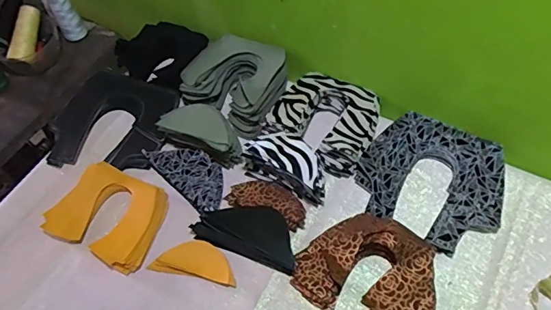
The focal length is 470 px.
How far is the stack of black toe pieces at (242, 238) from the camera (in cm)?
65.0
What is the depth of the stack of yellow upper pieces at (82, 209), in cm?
68.7
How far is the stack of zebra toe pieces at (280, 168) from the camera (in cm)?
68.3
